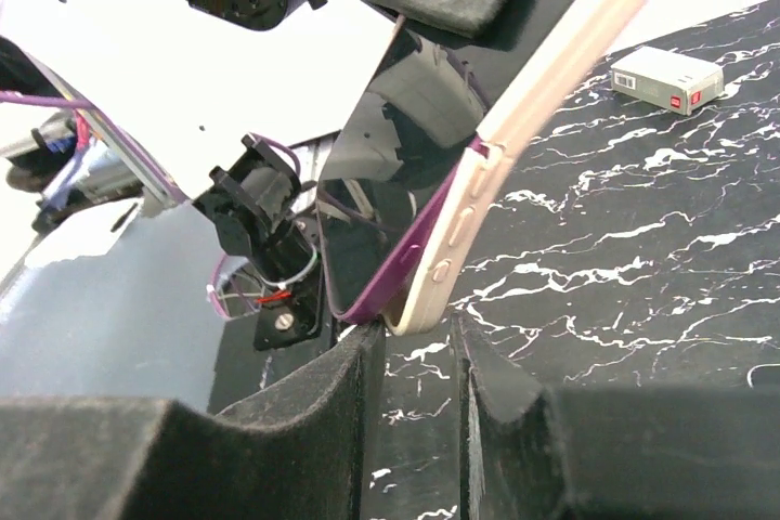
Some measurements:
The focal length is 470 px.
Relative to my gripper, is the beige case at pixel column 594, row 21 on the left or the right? right
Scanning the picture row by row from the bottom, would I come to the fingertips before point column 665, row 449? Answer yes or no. no
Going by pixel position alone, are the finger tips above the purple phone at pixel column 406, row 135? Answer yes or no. no
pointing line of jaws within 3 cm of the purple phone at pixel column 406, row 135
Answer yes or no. no
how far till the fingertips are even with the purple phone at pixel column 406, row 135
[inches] 0.7
